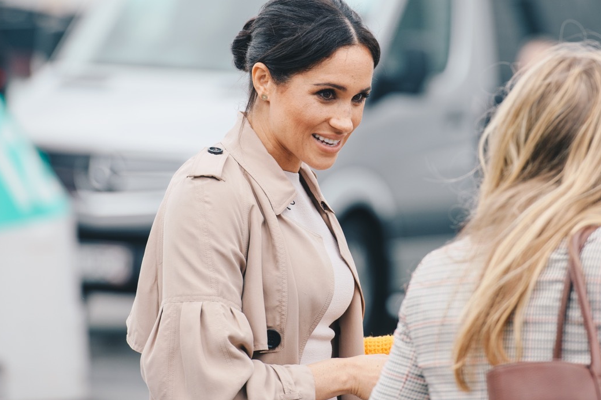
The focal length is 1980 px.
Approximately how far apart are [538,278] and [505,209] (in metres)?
0.26

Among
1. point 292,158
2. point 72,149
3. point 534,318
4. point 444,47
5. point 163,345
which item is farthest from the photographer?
point 444,47

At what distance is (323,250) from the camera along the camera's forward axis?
4338mm

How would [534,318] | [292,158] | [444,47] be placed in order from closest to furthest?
[534,318], [292,158], [444,47]

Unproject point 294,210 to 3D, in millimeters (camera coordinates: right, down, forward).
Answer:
(-13, 23, 4365)

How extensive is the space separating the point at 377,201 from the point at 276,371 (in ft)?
29.3

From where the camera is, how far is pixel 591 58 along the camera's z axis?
3506 mm

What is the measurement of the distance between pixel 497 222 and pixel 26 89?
9399 mm

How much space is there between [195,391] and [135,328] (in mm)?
471

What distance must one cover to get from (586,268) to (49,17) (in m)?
16.1

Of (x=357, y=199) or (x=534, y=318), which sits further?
(x=357, y=199)

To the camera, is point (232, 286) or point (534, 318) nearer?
point (534, 318)

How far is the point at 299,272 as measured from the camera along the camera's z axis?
4.13 metres

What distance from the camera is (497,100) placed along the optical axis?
1615 cm

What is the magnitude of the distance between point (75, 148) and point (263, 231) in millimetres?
7598

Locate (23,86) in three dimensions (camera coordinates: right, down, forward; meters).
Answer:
(-1.80, -0.74, 12.84)

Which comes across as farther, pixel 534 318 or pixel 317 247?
pixel 317 247

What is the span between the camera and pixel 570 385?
2967mm

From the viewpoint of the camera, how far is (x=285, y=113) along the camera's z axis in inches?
171

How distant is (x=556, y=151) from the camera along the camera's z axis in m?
3.42

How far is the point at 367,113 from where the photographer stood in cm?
1253

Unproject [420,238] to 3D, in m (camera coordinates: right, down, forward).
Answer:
(0.83, 0.27, 13.67)

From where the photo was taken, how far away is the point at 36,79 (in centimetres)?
1267
